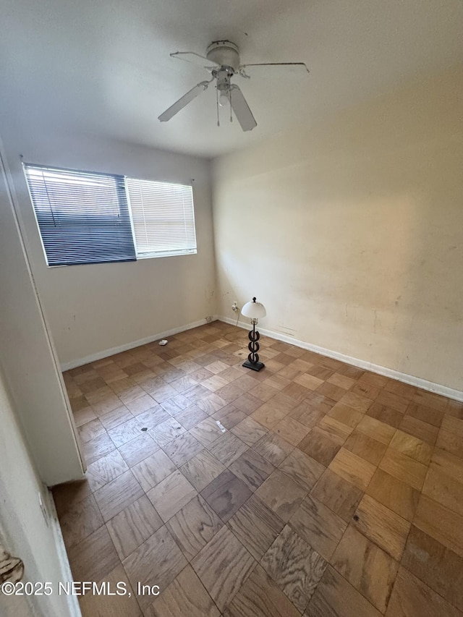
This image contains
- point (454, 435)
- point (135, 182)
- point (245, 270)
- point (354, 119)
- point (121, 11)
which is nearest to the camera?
point (121, 11)

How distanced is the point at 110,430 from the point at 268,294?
2.30 meters

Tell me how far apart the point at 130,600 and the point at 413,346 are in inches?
99.4

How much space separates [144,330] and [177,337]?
0.47 meters

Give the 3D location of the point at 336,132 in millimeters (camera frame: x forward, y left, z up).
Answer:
(2213, -976, 1637)

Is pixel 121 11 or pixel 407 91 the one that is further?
pixel 407 91

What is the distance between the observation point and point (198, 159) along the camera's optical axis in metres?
3.35

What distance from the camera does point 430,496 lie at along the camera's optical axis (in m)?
1.29

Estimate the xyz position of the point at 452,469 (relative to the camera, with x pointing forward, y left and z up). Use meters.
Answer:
(1.44, -1.33, -0.97)

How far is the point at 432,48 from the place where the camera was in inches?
56.9

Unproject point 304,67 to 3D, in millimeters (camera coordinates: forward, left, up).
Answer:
(1559, -475, 1574)

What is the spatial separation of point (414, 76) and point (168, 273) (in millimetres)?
2980

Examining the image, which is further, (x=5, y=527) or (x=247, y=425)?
(x=247, y=425)

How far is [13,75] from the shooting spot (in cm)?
153

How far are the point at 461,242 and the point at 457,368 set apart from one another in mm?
1021

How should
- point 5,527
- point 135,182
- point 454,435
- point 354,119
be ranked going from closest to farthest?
point 5,527 → point 454,435 → point 354,119 → point 135,182

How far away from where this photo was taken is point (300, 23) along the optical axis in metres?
1.25

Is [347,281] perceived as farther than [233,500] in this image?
Yes

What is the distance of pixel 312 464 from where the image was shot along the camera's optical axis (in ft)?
4.90

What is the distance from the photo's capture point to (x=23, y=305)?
114cm

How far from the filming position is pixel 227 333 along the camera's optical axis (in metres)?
3.54

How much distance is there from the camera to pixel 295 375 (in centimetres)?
242

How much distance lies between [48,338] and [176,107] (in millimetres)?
1587
